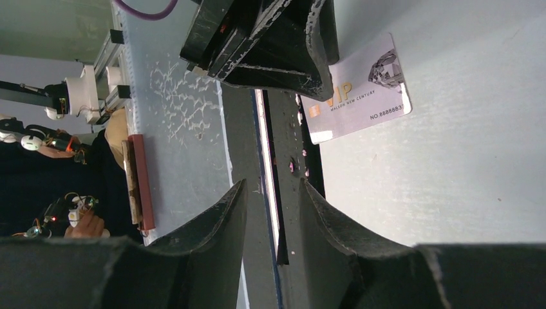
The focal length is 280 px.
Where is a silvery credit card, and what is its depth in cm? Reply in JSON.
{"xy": [368, 102], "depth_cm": 19.2}
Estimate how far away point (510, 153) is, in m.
0.137
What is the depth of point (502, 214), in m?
0.142
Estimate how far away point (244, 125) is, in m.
0.299
